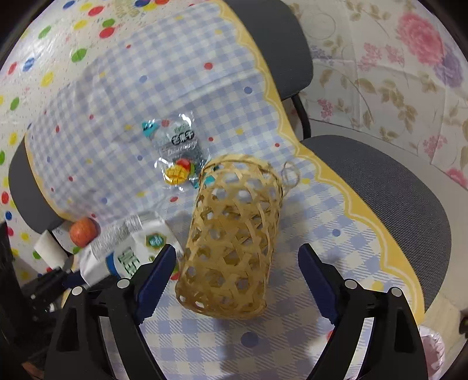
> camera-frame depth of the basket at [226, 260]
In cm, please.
11.7
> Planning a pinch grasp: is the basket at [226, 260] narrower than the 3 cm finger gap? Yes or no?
No
